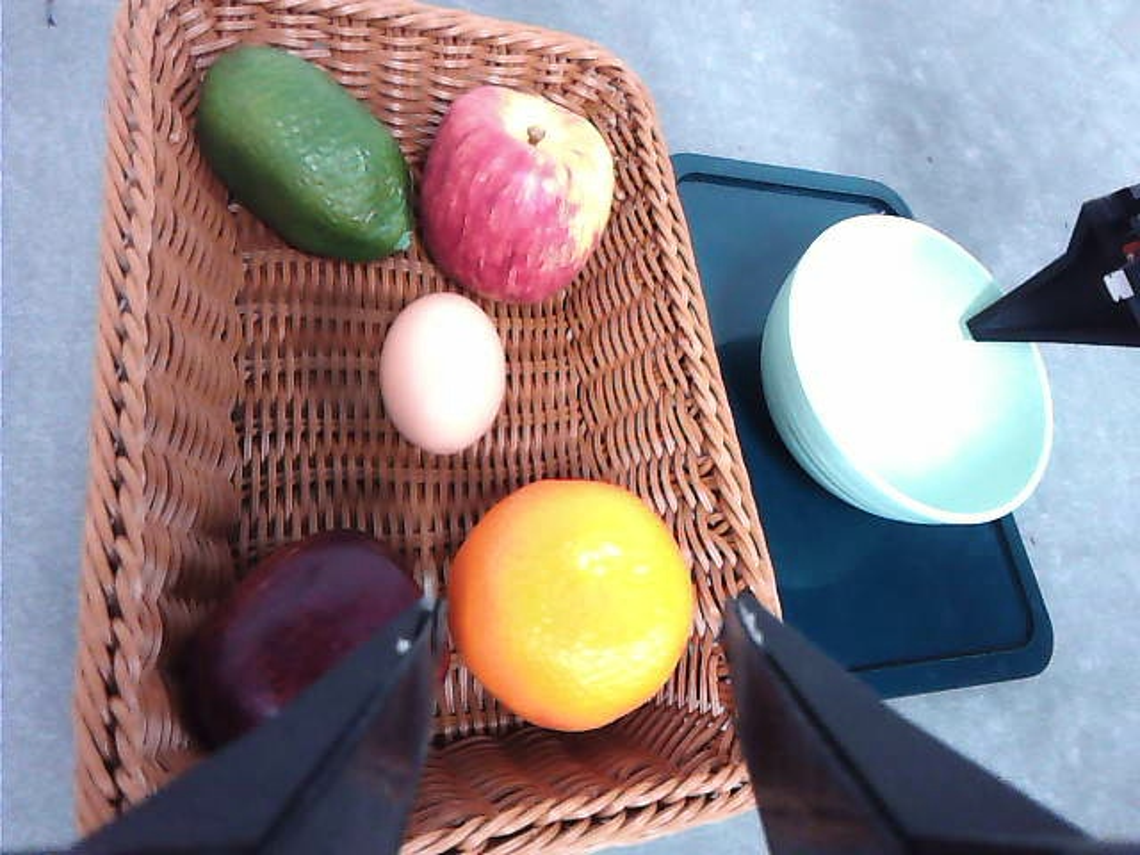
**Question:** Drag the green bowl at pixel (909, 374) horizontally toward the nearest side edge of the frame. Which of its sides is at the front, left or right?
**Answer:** Right

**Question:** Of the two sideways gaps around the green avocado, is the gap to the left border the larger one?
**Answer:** No

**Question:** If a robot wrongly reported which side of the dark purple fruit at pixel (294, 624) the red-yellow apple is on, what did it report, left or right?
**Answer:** Left

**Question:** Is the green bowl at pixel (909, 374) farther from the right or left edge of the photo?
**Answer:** Left

